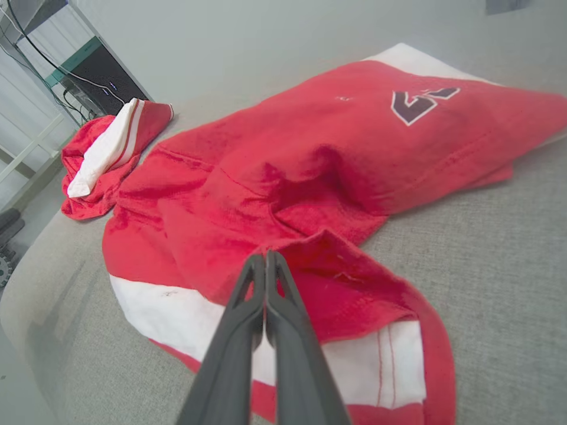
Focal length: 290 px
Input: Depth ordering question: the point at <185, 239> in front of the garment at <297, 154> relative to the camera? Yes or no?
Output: No
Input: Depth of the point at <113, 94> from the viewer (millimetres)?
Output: About 1423 mm from the camera.
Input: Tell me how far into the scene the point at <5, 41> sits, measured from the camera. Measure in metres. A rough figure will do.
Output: Somewhere near 1.13 m.
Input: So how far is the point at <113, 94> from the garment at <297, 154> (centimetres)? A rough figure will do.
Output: Close to 164 cm.
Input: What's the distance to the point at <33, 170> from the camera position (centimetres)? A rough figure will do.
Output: 196 cm from the camera.
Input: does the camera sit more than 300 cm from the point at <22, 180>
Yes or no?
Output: No
